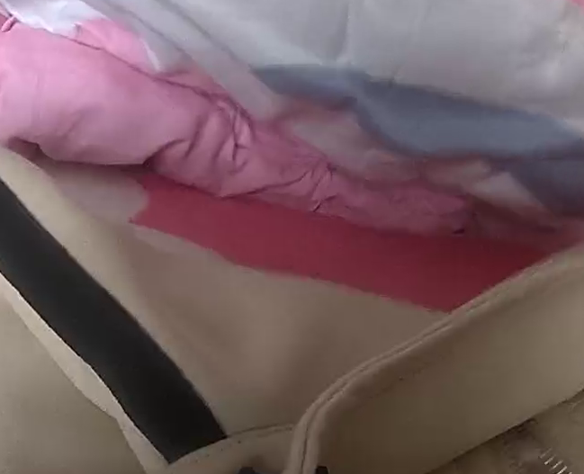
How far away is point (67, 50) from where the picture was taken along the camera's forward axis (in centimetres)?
22.9

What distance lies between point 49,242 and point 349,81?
0.171 meters

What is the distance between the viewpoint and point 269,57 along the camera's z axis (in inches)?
9.86

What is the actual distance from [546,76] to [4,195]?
22.7cm

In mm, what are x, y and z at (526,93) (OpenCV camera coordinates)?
(110, -73, 247)

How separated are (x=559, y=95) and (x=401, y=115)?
3.12 inches

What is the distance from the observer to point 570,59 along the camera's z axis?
0.231 meters

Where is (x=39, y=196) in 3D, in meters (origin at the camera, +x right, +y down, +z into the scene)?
(-0.063, -0.013, 0.132)

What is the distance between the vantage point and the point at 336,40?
0.770 feet

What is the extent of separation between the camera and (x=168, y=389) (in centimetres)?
11.1

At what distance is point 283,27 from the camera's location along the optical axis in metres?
0.237

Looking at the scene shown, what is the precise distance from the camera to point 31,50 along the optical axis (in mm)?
224

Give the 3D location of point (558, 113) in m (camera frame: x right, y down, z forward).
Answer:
(0.132, -0.069, 0.258)

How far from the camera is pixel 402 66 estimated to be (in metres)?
0.242

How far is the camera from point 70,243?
126 millimetres

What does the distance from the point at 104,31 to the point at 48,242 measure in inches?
5.67
